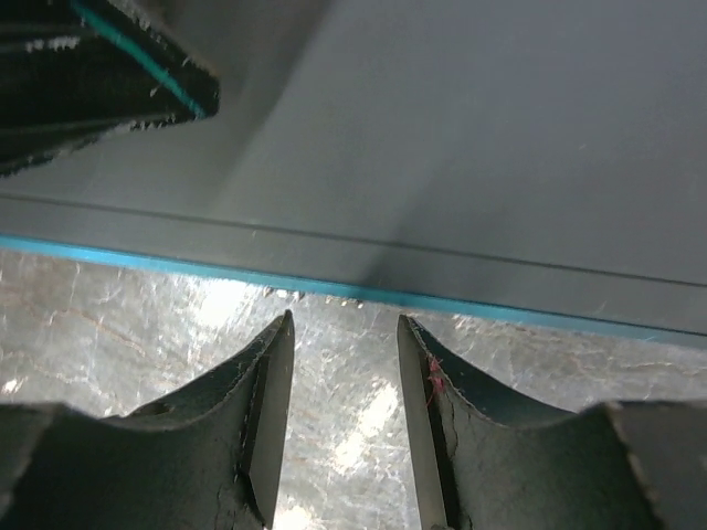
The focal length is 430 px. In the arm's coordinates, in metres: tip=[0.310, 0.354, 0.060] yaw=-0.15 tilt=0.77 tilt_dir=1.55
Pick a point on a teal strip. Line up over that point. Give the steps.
Teal strip: at (102, 27)
Where the gripper would land: (360, 301)
Error right in the image ≈ -0.043 m
Error up in the image ≈ 0.077 m
Image right, in the arm's axes = (cos(yaw), sin(yaw)) = (cos(-0.15), sin(-0.15)) = (0.989, -0.149)
Image up, in the arm's axes = (-sin(yaw), cos(yaw)) = (0.149, 0.989)
Move = error right × image right + error up × image up = -0.043 × (0.989, -0.149) + 0.077 × (0.149, 0.989) = (-0.031, 0.083) m
Target = tip + move = (0.310, 0.354) + (-0.031, 0.083) = (0.279, 0.437) m
Distance to move = √((-0.031)² + 0.083²) = 0.089 m
Lined up to begin with (within 0.02 m)? 0.089 ≥ 0.02, so no
